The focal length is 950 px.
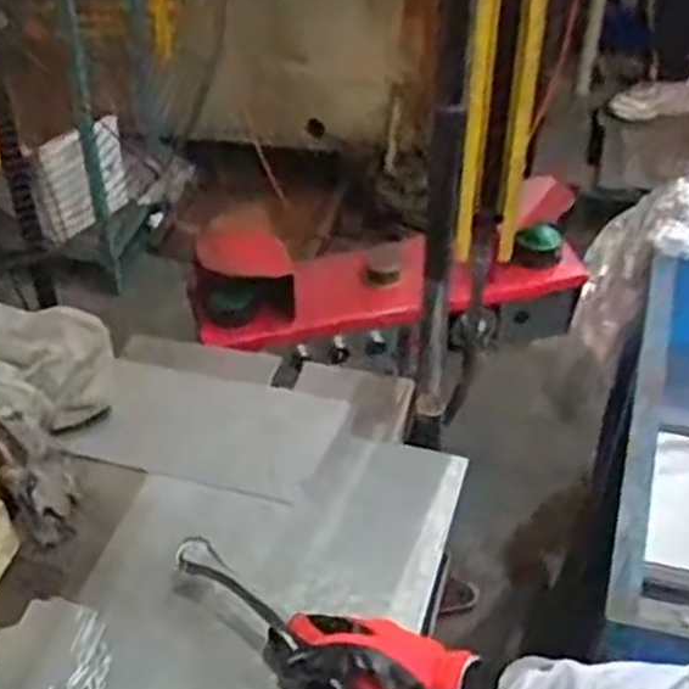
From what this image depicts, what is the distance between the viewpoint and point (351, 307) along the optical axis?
140.9 cm

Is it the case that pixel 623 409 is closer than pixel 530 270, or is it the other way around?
pixel 530 270

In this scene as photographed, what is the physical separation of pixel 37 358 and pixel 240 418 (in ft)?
0.663

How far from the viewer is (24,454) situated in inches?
32.33

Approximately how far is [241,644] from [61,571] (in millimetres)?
167

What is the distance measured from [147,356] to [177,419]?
0.440ft

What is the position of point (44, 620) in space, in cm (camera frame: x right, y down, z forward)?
(-20.3, 18.6, 61.1)

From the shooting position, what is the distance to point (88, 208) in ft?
8.377

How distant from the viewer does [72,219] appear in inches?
100.17

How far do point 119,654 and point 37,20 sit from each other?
244.4 centimetres

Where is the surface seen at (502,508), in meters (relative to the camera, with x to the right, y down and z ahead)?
(0.377, 0.399, 2.302)

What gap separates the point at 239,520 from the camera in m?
0.750

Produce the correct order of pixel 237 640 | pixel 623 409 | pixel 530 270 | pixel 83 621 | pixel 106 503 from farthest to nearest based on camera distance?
pixel 623 409 > pixel 530 270 > pixel 106 503 > pixel 237 640 > pixel 83 621

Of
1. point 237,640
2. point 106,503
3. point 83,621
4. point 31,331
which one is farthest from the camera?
point 31,331

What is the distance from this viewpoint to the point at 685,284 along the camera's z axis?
169.1cm

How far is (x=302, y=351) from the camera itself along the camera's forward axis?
4.619 ft

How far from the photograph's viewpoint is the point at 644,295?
168.8 centimetres

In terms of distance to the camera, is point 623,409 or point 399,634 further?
point 623,409

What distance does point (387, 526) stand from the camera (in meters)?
0.783

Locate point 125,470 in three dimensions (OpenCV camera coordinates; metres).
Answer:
(-0.192, 0.111, 0.817)

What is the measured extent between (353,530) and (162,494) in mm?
164

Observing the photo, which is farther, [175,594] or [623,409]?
[623,409]

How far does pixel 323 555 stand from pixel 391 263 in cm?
73.4
